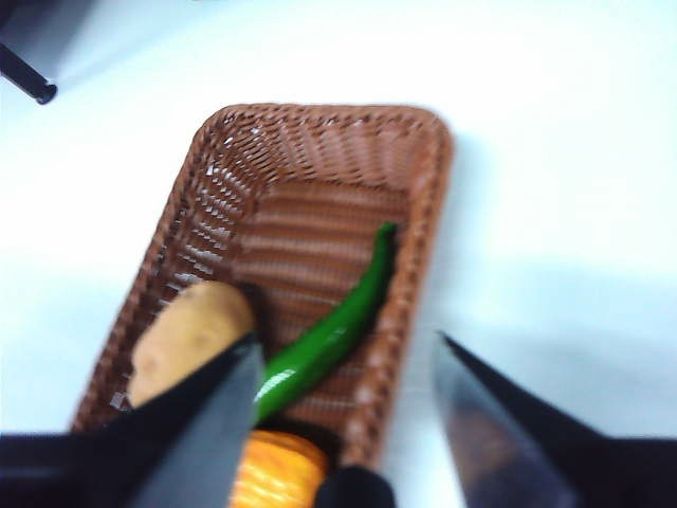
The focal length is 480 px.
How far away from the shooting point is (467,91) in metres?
0.392

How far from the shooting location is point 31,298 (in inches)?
17.75

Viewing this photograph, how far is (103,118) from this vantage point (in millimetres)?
527

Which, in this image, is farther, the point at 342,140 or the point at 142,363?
the point at 342,140

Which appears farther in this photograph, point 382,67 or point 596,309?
point 382,67

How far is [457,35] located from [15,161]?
1.643 feet

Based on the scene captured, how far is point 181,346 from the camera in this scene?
0.969 feet

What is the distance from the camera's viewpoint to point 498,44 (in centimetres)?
39.9

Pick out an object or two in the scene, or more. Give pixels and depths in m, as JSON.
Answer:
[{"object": "potato", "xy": [185, 339], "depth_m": 0.297}, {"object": "basket", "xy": [308, 139], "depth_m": 0.354}, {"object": "orange corn", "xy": [277, 466], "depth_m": 0.072}, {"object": "green cucumber", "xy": [339, 329], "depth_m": 0.302}]

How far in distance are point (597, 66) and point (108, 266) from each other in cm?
44.0

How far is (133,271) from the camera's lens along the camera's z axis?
423mm

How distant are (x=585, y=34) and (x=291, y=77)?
255mm

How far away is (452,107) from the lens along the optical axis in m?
0.390

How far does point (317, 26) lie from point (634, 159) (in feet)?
1.030

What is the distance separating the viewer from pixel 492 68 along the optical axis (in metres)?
0.392

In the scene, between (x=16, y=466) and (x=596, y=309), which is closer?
(x=16, y=466)

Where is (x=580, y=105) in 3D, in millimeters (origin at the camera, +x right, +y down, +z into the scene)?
(173, -109, 355)

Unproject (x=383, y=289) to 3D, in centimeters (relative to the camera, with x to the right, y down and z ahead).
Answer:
(2.4, 2.4, 31.5)
